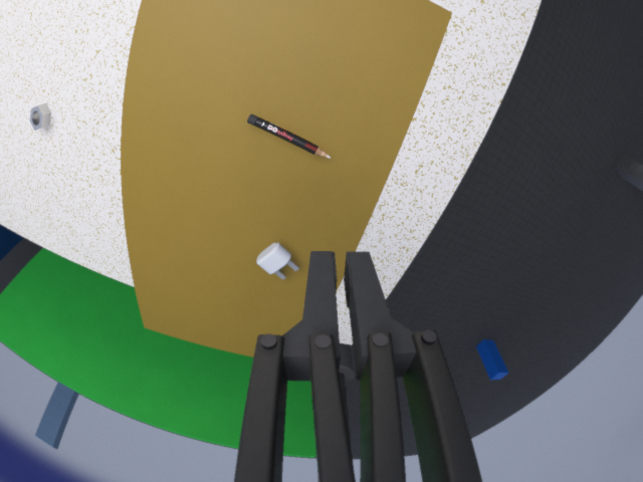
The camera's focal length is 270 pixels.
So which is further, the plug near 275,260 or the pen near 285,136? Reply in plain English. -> Of the plug near 275,260 and the pen near 285,136, the one farther from the camera is the plug.
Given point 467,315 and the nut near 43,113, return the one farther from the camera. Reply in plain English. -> In this photo, of point 467,315 and the nut near 43,113, the more distant one is point 467,315.
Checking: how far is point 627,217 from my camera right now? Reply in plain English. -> Point 627,217 is at a depth of 42.2 inches.
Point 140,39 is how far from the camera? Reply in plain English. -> The estimated depth of point 140,39 from the camera is 7.2 inches.
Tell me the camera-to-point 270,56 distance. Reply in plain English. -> Point 270,56 appears at a camera distance of 8.3 inches.
